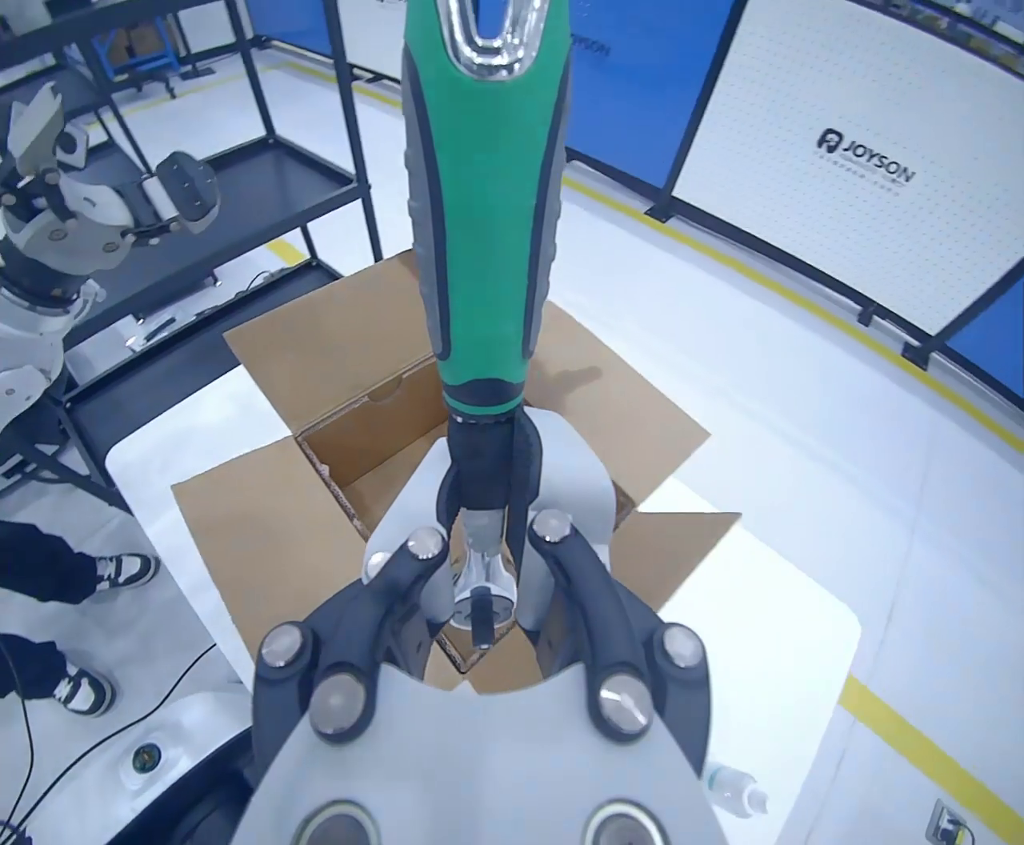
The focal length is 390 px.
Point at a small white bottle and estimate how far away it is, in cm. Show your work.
Location: (736, 788)
Edge pixels: (727, 812), (743, 771)
Apparent size = sqrt((743 - 727)^2 + (812 - 771)^2) = 44 px
Actual size: about 3.8 cm
Distance from the camera = focal length * actual size / apparent size = 390 * 3.8 / 44 = 33.7 cm
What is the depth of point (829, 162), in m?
1.54
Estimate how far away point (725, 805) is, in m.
0.34
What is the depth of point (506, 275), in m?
0.07
